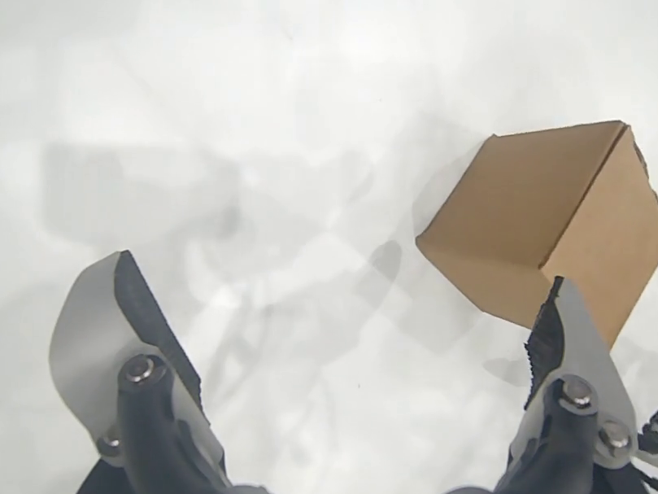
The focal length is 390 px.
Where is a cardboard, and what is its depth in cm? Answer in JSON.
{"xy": [566, 203], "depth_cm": 16.2}
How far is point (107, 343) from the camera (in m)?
0.08
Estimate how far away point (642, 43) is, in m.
0.29
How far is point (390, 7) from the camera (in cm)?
18.5
